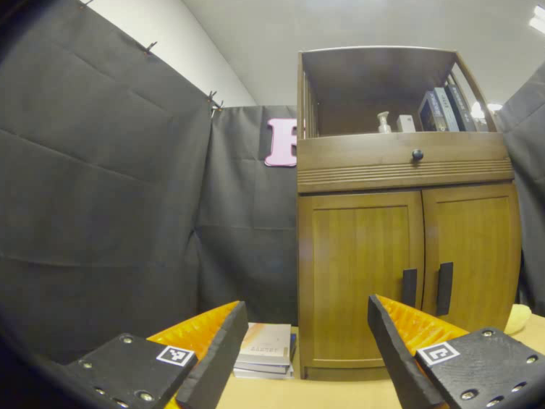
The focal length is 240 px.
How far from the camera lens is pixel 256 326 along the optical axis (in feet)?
2.41

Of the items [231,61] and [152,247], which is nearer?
[152,247]

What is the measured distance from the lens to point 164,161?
1015mm

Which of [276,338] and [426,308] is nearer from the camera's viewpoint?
[426,308]

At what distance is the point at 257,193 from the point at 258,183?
6.4 centimetres

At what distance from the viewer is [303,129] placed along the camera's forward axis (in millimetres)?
628

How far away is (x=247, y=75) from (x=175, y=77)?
171.8 cm

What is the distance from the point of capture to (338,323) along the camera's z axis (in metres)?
0.46

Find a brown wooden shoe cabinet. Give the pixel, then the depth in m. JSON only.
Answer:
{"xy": [407, 215], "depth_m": 0.451}

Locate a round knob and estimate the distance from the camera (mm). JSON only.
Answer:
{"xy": [417, 155], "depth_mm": 445}

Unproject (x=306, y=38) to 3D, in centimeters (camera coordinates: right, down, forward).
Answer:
(27.2, -190.3, 176.6)

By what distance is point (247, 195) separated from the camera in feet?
3.89

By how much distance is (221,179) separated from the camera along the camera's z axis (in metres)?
1.22

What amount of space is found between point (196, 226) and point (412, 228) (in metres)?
0.99

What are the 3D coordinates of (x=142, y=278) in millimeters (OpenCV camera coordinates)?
(-529, 339, 787)

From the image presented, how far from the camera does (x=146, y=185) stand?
906 mm

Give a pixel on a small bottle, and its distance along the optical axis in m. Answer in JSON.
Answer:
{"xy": [383, 122], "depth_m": 0.751}

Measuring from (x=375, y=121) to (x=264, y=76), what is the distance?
7.298 ft

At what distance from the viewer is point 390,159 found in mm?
482

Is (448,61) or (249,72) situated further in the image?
(249,72)
